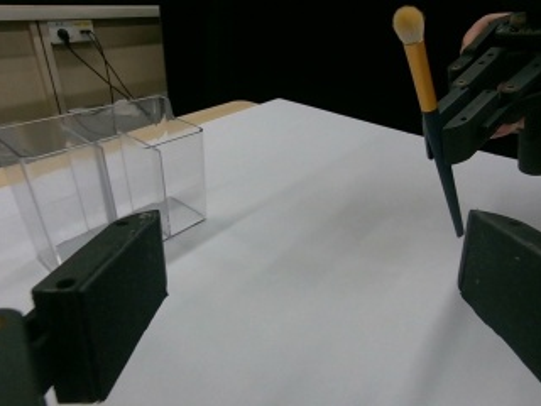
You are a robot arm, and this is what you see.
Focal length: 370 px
For this image, determine the depth of point 9,159. (in mm) Digits only. 226
Point 286,356 — depth (mm)? Digits only. 223
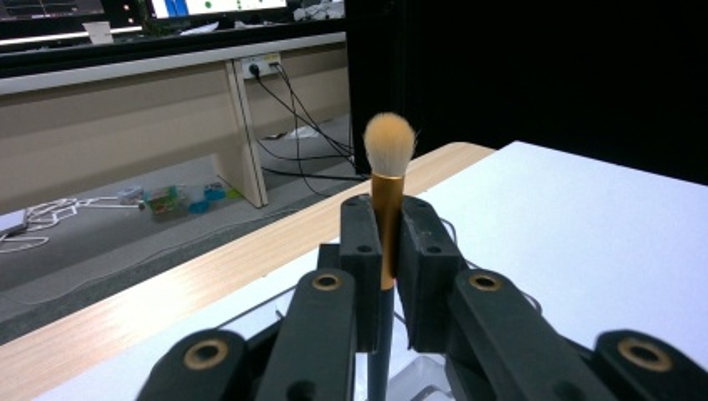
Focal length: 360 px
For this image, determine the depth of point 54,301. (in mm) Digits only. 1318
Point 677,263 — depth (mm)? Digits only. 277
